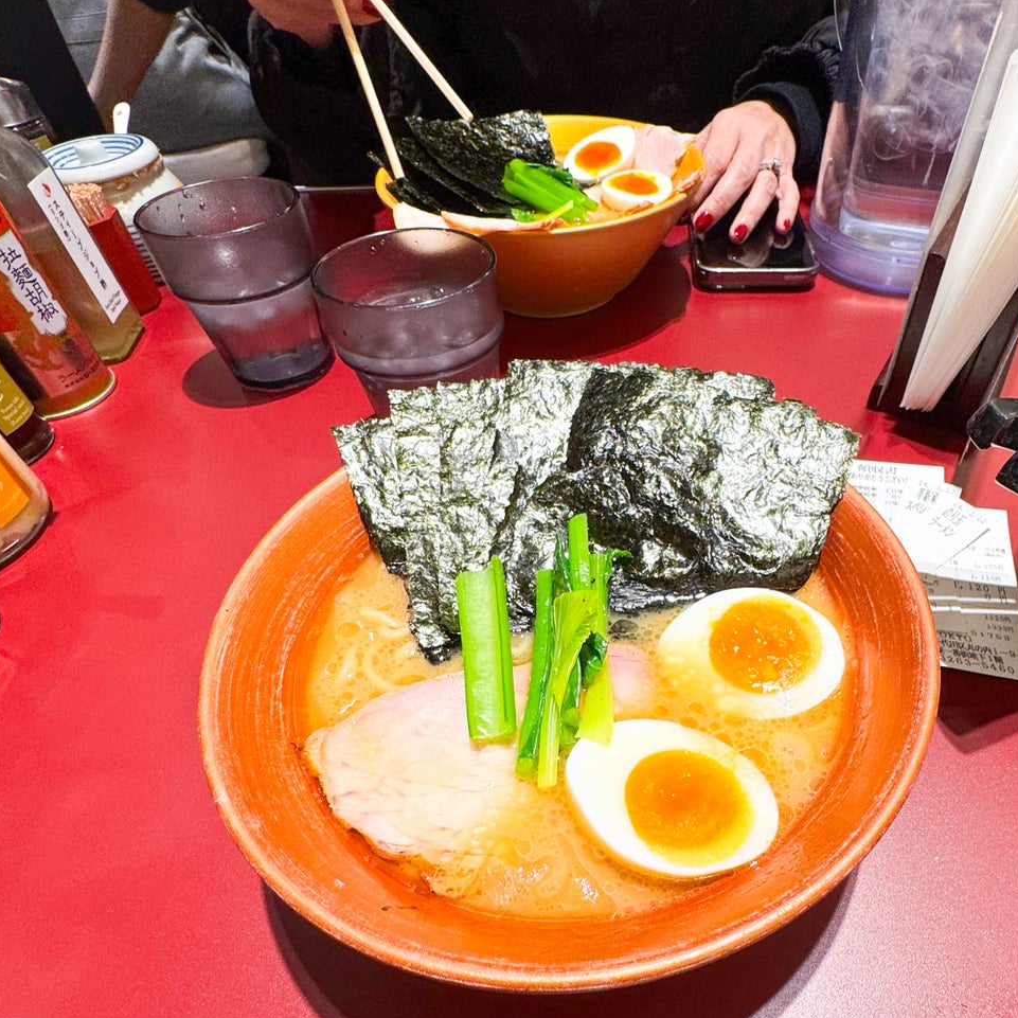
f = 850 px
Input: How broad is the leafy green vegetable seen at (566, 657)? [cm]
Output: About 2.1 centimeters across.
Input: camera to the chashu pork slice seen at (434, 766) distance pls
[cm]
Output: It's about 24.6 centimeters away.
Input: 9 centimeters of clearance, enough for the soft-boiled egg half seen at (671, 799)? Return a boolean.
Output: True
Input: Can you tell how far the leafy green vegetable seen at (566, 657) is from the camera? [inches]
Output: Maybe 10.0 inches.
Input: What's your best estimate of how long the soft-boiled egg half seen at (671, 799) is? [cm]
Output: It's 6.0 centimeters long.
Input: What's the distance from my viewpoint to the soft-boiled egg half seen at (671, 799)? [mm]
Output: I'd say 236 millimeters.
